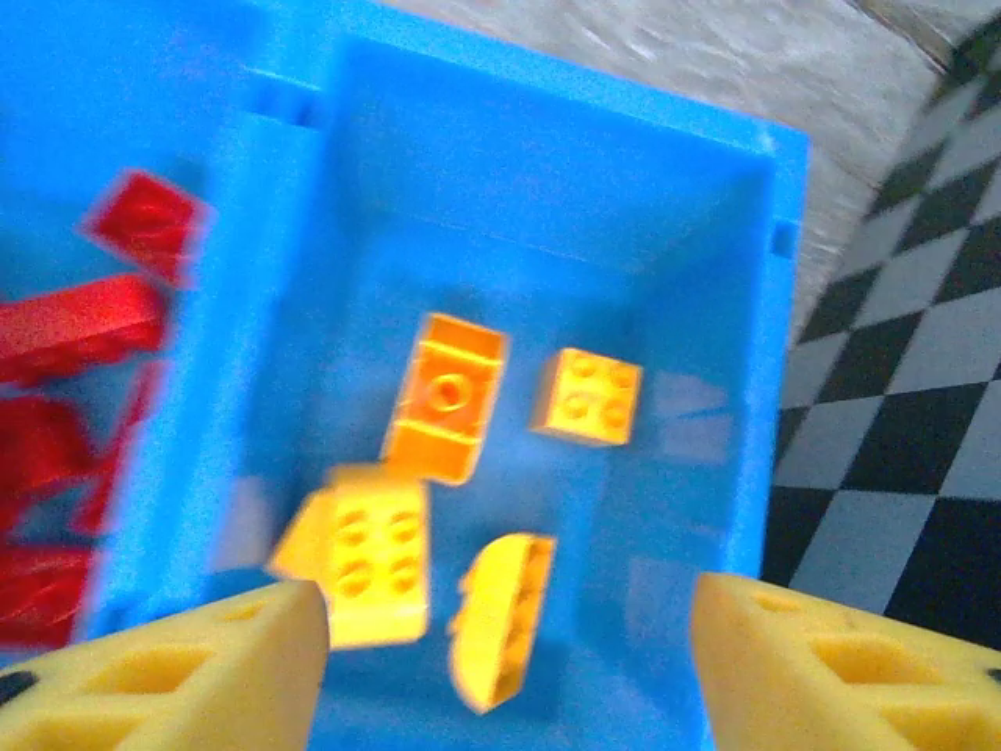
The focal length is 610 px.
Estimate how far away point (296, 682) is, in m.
0.08
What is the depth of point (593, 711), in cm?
22.3
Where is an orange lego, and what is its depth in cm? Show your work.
Position in the image: (446, 399)
Opposite edges: (422, 478), (470, 324)
Apparent span = √((470 - 422)² + (478 - 324)²) = 161 px
Actual span ≈ 6.2 cm
Distance from the camera = focal length · actual span / apparent span = 610 · 6.2 / 161 = 23.5 cm
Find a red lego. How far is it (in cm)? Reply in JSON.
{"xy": [60, 332], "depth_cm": 21.1}
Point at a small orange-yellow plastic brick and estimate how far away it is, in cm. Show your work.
Position in the image: (585, 406)
Opposite edges: (542, 386), (634, 410)
Apparent span = √((634 - 542)² + (410 - 386)²) = 95 px
Actual span ≈ 3.8 cm
Distance from the camera = focal length · actual span / apparent span = 610 · 3.8 / 95 = 24.4 cm
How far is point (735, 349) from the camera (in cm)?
18.4
